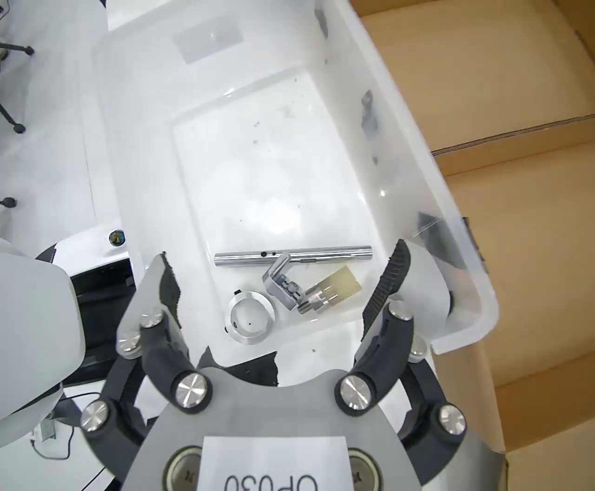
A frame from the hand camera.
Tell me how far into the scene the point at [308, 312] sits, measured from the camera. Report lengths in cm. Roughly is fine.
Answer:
The depth is 23 centimeters.
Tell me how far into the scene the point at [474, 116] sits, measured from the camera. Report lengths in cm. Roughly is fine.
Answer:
The depth is 24 centimeters.
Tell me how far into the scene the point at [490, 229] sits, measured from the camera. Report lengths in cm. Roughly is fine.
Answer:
The depth is 23 centimeters.
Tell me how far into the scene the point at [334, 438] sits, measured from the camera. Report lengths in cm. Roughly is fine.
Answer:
The depth is 5 centimeters.
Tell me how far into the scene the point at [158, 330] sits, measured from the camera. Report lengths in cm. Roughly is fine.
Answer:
The depth is 7 centimeters.
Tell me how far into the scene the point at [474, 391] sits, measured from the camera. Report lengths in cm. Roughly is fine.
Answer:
The depth is 15 centimeters.
